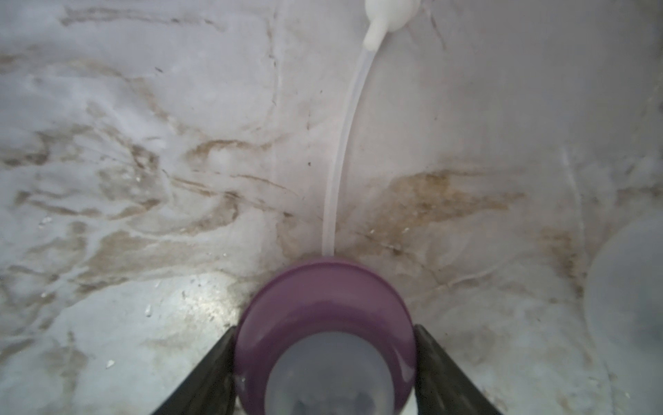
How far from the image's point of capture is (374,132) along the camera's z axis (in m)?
0.09

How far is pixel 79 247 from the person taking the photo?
92 millimetres

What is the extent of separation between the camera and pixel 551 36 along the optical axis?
9.1 cm

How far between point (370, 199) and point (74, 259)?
4.73 inches

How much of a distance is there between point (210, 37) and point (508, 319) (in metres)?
0.16

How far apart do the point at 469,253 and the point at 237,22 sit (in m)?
0.12

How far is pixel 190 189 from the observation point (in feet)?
0.30

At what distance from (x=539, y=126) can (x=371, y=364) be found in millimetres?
108

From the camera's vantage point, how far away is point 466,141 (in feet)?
0.31

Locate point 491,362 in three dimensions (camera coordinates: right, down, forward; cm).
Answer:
(7.4, 6.5, 10.3)

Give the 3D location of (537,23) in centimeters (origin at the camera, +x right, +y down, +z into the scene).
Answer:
(8.3, -6.7, 9.1)

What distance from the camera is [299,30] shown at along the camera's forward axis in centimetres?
8.8

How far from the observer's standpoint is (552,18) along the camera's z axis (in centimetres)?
9.1

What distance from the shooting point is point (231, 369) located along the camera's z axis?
74mm
